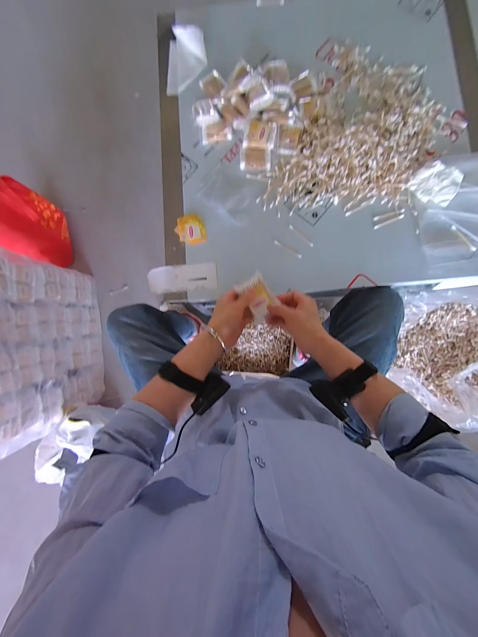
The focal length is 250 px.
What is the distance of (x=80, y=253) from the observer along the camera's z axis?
3.671ft

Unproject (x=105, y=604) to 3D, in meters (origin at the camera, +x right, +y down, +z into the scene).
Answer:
(-0.089, 0.189, 0.166)

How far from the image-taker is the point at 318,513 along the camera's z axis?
198mm

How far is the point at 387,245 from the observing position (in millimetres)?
568

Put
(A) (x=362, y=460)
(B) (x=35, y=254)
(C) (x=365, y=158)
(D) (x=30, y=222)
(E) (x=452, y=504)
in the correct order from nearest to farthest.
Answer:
1. (E) (x=452, y=504)
2. (A) (x=362, y=460)
3. (C) (x=365, y=158)
4. (D) (x=30, y=222)
5. (B) (x=35, y=254)

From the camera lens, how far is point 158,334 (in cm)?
58.9

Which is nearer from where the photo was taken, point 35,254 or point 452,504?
point 452,504

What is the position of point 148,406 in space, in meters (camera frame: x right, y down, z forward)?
(-0.132, 0.128, 0.365)

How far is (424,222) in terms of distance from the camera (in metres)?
0.559

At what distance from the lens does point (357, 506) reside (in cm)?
21.2

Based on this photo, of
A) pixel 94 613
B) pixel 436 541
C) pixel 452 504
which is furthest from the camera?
pixel 452 504

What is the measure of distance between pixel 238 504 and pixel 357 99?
0.826 meters

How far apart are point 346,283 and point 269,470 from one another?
1.481 feet

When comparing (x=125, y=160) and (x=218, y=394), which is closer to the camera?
(x=218, y=394)

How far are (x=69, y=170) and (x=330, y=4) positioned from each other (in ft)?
3.530

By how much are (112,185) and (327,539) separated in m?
1.357

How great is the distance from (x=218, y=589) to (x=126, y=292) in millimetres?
1080

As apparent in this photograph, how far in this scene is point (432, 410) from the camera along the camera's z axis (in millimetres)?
723

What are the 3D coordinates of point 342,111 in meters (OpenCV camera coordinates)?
(0.247, -0.493, 0.599)

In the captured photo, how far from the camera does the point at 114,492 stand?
0.263 metres

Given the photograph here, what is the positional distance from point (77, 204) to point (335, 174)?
1.089 m

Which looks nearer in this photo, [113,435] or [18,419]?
[113,435]

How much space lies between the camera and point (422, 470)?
0.966 ft
